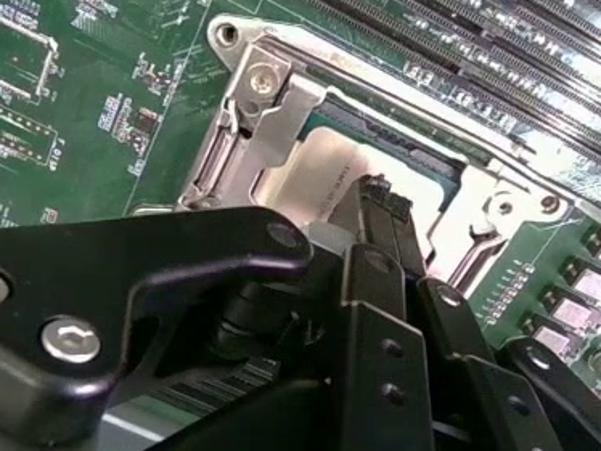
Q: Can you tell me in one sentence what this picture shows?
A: A black robotic gripper is reaching over a green circuit board toward a processor held in a metal-framed socket.
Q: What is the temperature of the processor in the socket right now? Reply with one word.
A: Unknown
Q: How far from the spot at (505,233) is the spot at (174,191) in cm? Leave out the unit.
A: 9.0
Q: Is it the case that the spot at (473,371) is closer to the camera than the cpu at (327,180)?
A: yes
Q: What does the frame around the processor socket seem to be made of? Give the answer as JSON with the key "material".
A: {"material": "metal"}
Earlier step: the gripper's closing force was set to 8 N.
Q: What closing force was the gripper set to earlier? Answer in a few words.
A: It was 8 N.
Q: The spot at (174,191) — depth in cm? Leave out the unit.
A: 17.5
